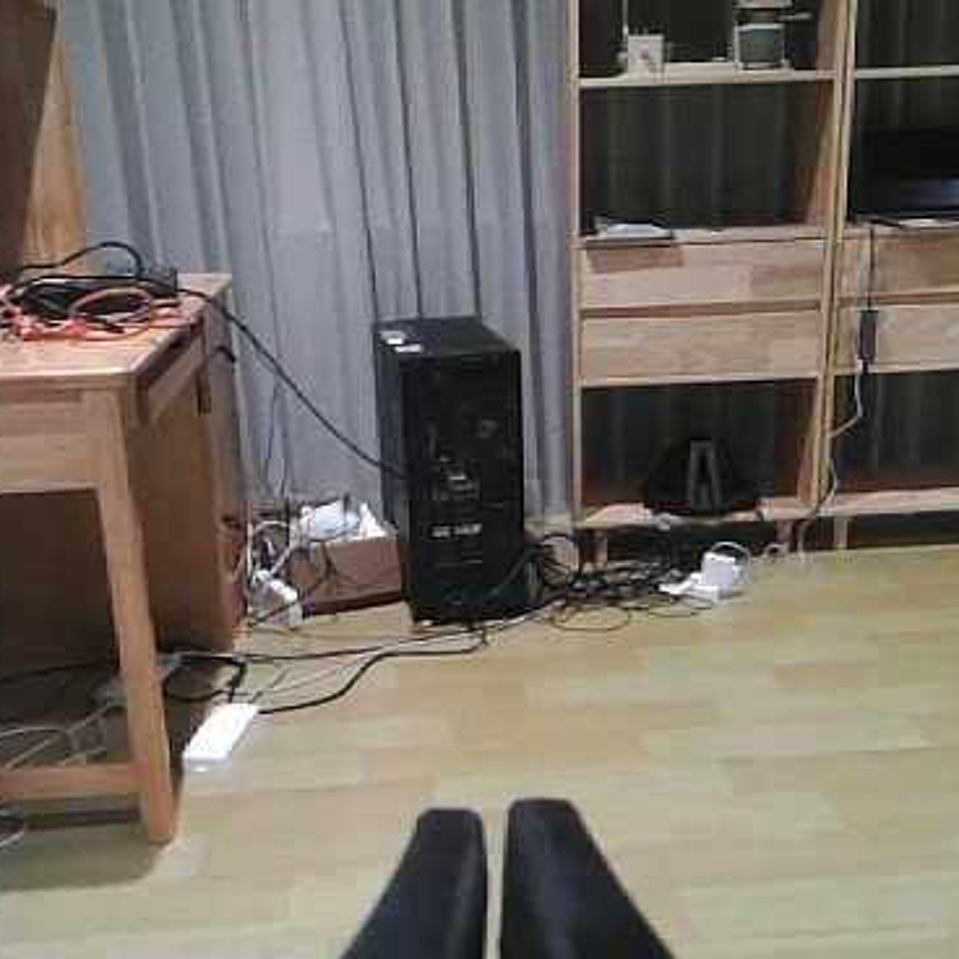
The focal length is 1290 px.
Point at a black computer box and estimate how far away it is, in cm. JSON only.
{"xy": [452, 379], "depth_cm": 260.7}
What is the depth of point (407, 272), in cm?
326.7
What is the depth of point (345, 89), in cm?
311.9
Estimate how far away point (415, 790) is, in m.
2.097
